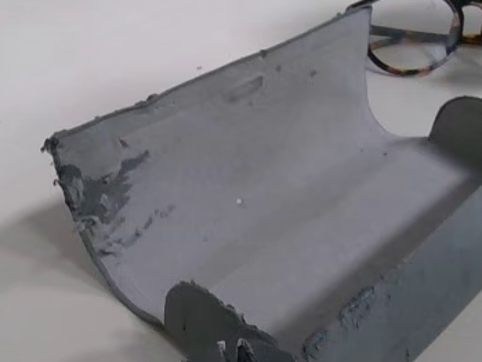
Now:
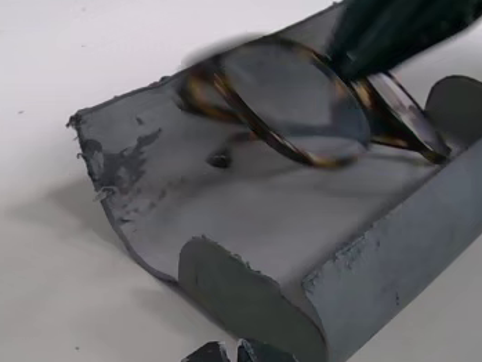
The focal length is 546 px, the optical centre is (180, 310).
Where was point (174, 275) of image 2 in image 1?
[160, 318]
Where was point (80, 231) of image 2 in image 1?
[58, 262]
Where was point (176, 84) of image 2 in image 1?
[164, 104]
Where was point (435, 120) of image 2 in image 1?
[445, 147]
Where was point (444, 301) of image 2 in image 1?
[454, 352]
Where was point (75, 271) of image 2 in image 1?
[50, 309]
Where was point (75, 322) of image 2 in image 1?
out of view
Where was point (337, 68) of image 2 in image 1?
moved
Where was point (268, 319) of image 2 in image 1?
out of view
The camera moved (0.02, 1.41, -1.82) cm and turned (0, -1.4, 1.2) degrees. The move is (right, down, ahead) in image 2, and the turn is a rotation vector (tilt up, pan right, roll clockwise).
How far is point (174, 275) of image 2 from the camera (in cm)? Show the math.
In image 1: (160, 318)
Lens distortion: small
Corrected for the turn = (160, 318) rotated by (0, 1.4, -1.2) degrees = (174, 318)
Disparity in y = 318 - 275 = 43 px
Pixels from centre = 318 - 310 = 8 px
Depth = (focal length * move down - pixels from centre * move ahead) / disparity = (546 * 1.41 - 8 * (-1.82)) / 43 = (769.86 - (-14.56)) / 43 = 784.42 / 43 = 18.2 cm
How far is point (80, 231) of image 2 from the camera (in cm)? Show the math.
In image 1: (58, 262)
Lens distortion: small
Corrected for the turn = (58, 262) rotated by (0, 1.4, -1.2) degrees = (71, 265)
Disparity in y = 265 - 231 = 34 px
Pixels from centre = 265 - 310 = -45 px
Depth = (focal length * move down - pixels from centre * move ahead) / disparity = (546 * 1.41 - (-45) * (-1.82)) / 34 = (769.86 - 81.9) / 34 = 687.96 / 34 = 20.2 cm
